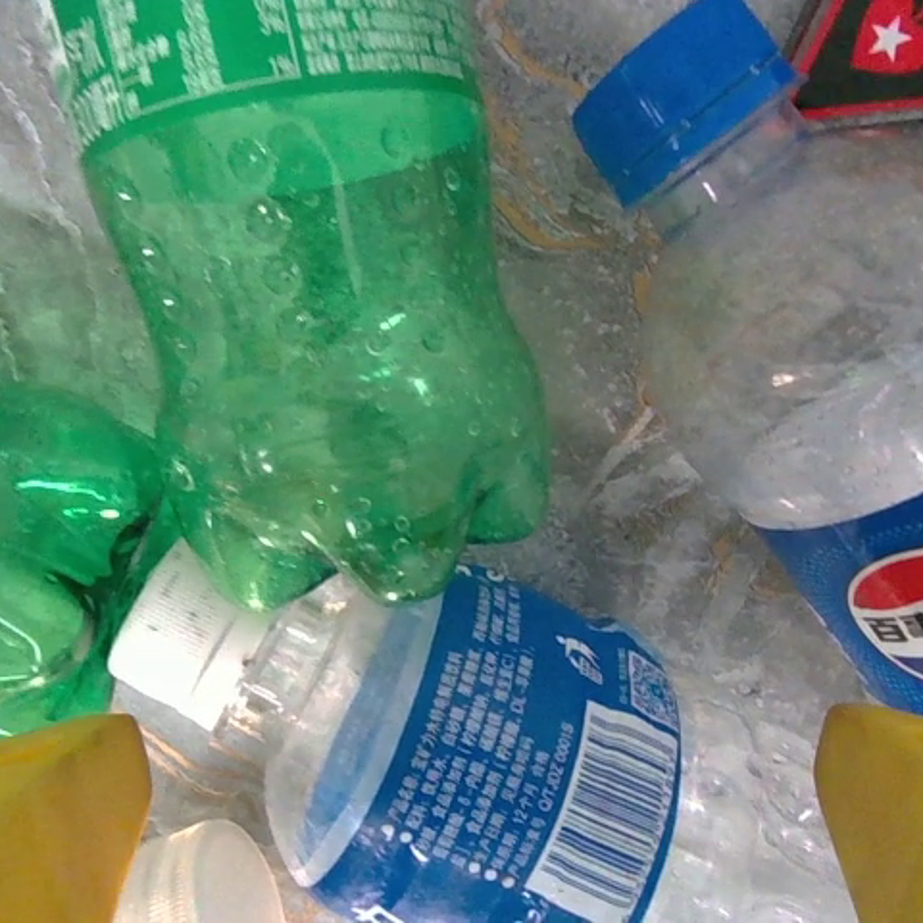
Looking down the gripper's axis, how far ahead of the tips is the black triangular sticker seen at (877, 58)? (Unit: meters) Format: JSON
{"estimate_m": 0.084}
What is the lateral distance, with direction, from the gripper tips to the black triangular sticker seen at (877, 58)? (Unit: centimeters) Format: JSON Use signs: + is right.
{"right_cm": 7.2}
